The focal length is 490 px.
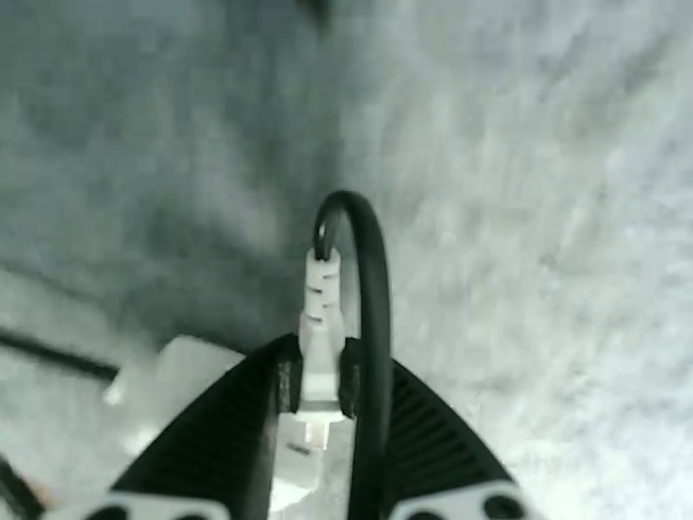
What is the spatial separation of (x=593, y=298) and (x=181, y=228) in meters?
0.10

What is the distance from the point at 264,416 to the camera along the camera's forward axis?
0.10m

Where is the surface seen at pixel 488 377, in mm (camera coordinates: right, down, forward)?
(38, 34, 144)

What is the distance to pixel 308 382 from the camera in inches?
4.58

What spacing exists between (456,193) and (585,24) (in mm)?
38

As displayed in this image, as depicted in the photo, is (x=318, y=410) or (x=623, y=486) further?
(x=623, y=486)

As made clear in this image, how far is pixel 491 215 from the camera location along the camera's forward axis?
10.9cm

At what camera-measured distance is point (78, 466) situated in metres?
0.16

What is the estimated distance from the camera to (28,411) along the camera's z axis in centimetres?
14.5

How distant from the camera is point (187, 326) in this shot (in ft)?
0.42

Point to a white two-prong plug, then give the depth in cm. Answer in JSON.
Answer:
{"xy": [321, 314], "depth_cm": 11.1}

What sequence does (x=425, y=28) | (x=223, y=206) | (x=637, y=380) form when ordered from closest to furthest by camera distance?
(x=425, y=28), (x=223, y=206), (x=637, y=380)

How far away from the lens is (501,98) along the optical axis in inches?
3.67

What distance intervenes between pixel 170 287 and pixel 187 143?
40mm

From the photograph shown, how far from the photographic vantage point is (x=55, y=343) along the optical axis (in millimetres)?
129

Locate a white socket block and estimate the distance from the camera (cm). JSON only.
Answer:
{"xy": [178, 380], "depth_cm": 12.4}

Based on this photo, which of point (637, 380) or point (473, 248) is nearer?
point (473, 248)

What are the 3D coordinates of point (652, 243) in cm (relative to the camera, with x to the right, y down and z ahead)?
(6.9, -0.4, 11.5)

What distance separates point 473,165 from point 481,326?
0.160 feet
